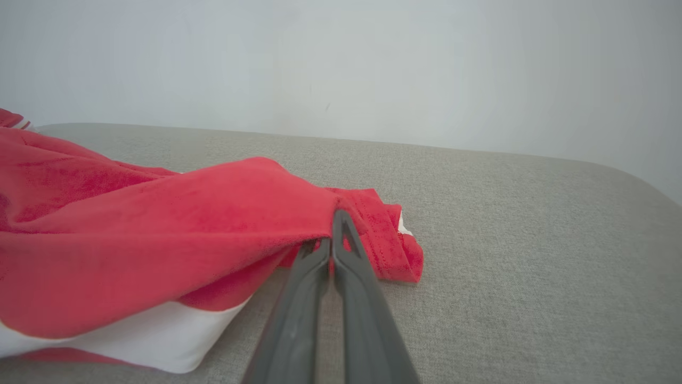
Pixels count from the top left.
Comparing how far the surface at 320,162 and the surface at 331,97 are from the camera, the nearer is the surface at 320,162.
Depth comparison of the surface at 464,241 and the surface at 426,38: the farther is the surface at 426,38.
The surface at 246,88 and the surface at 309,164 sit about 359 mm from each other.
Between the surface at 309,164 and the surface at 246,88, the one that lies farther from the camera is the surface at 246,88.
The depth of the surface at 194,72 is 556 mm.
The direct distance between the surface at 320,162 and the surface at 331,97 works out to 275 mm.
